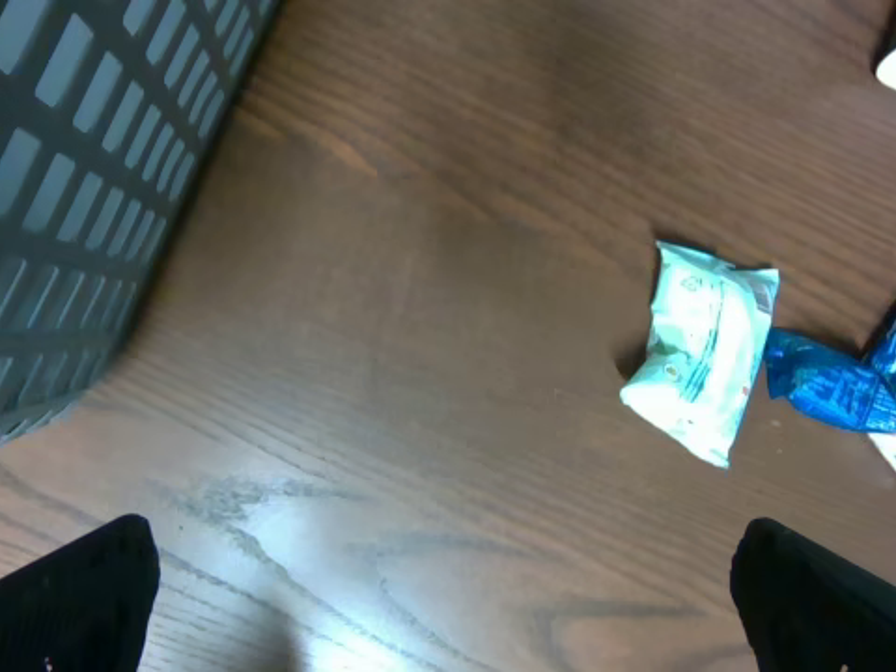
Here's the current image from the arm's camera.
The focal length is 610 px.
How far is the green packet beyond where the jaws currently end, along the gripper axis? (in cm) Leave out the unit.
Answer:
22.4
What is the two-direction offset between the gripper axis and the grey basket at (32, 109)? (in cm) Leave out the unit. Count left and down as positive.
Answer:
[11.9, -5.5]
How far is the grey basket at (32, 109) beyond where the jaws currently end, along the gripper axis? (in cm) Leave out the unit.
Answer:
11.6
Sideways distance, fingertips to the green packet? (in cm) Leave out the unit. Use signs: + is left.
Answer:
-14.0
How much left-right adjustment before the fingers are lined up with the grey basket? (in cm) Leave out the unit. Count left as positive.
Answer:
11.9
